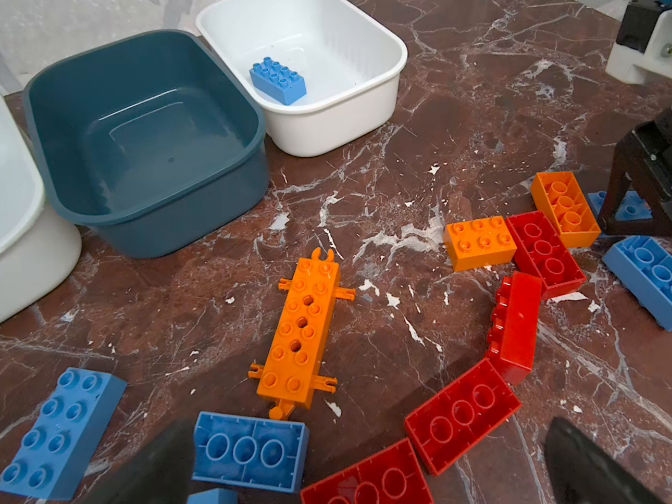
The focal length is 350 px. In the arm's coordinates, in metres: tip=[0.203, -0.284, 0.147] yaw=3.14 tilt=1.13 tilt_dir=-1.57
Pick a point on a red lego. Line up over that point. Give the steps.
Red lego: pixel (372, 495)
Spot straight below the gripper: (367, 488)
Error right in the image ≈ 0.002 m
Error up in the image ≈ -0.003 m
Image right, in the arm's axes = (cos(yaw), sin(yaw)) = (cos(3.14), sin(3.14)) = (-1.000, 0.002)
Image up, in the arm's axes = (-sin(yaw), cos(yaw)) = (-0.002, -1.000)
Move = error right × image right + error up × image up = 0.002 × (-1.000, 0.002) + (-0.003) × (-0.002, -1.000) = (-0.002, 0.003) m
New position = tip + move = (0.203, -0.284) + (-0.002, 0.003) = (0.201, -0.281) m
Length of the move = √((-0.002)² + 0.003²) = 0.004 m
Already lined up (within 0.02 m)? 0.004 < 0.02, so yes
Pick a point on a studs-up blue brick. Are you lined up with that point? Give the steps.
Studs-up blue brick: pixel (45, 471)
Spot straight below the gripper: (367, 488)
Error right in the image ≈ -0.181 m
Error up in the image ≈ 0.010 m
Image right, in the arm's axes = (cos(yaw), sin(yaw)) = (cos(3.14), sin(3.14)) = (-1.000, 0.002)
Image up, in the arm's axes = (-sin(yaw), cos(yaw)) = (-0.002, -1.000)
Move = error right × image right + error up × image up = -0.181 × (-1.000, 0.002) + 0.010 × (-0.002, -1.000) = (0.181, -0.010) m
New position = tip + move = (0.203, -0.284) + (0.181, -0.010) = (0.384, -0.294) m
Length of the move = √(0.181² + (-0.010)²) = 0.181 m
Lined up (within 0.02 m)? 0.181 ≥ 0.02, so no
